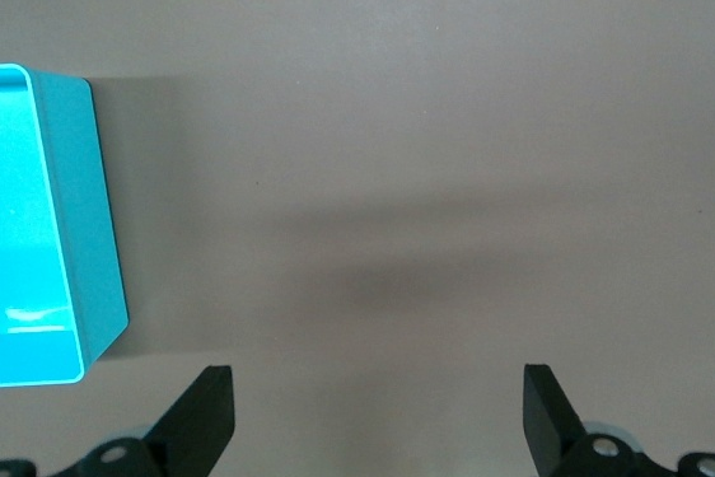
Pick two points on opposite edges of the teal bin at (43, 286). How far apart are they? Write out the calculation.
Real size ~ 31.7 cm
Edges: (64, 76), (64, 382)
Size in the image = 382 - 76 = 306 px
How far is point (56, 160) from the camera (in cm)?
47.1
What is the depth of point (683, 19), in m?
0.527
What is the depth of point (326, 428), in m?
0.631
